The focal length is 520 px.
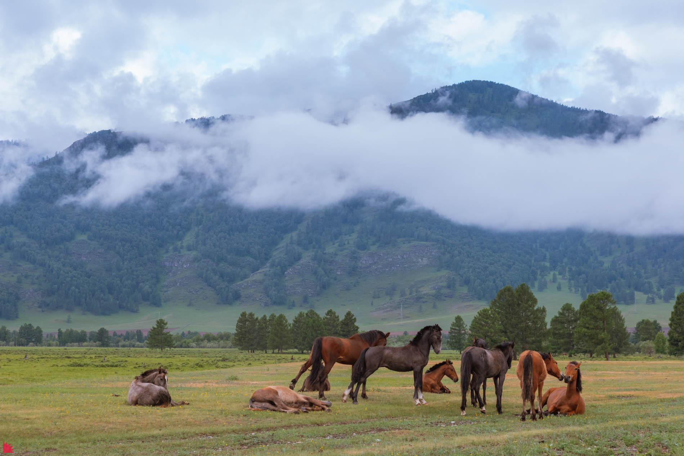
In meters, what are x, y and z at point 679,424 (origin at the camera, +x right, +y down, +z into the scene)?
(10.45, 6.08, 15.97)

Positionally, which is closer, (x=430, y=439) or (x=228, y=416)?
(x=430, y=439)

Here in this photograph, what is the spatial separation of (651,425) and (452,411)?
7.33 metres

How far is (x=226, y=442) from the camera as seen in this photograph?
15.0 metres

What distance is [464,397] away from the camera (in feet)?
67.5

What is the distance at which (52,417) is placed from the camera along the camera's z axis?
18750 mm

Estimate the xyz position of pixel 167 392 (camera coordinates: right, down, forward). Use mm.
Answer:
(-7452, 7044, 22109)

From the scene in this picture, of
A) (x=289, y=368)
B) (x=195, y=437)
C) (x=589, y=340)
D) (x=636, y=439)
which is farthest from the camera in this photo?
(x=589, y=340)

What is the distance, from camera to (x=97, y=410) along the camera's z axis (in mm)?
20562

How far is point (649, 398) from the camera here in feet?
84.0

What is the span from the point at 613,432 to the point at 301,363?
5688 cm

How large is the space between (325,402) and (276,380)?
54.1 ft

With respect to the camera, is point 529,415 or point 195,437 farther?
point 529,415

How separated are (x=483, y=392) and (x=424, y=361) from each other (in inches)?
135

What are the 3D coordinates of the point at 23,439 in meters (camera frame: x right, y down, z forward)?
(-9.72, 6.45, 15.76)

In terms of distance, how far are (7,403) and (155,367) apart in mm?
45578

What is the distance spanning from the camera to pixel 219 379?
1500 inches

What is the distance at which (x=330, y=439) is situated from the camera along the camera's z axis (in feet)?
49.9

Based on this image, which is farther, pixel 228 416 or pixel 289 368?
pixel 289 368

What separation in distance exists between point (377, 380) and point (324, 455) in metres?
26.4

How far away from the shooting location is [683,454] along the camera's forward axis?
39.0 ft

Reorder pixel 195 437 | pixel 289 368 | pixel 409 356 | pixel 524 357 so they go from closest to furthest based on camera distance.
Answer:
pixel 195 437
pixel 524 357
pixel 409 356
pixel 289 368

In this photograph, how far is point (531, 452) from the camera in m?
12.5
